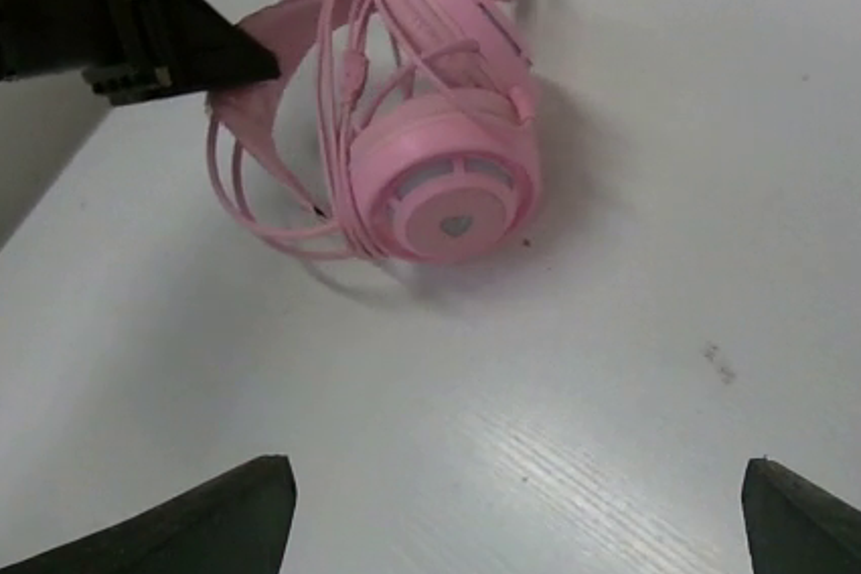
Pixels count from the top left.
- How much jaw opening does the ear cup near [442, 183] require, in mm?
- approximately 93mm
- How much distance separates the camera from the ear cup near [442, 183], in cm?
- approximately 38cm
